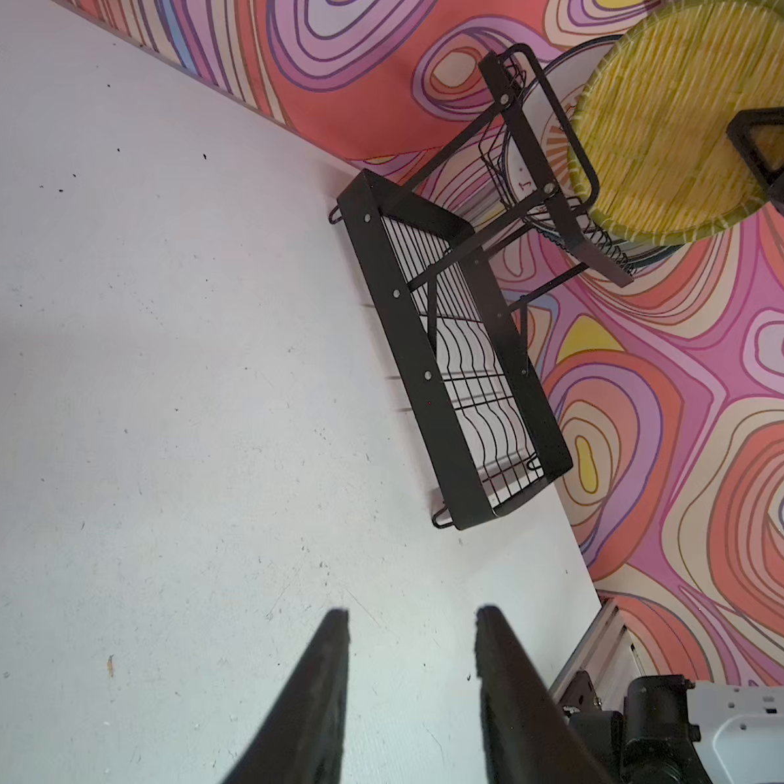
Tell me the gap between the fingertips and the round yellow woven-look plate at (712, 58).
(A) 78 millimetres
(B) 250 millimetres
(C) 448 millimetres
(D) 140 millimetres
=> (C)
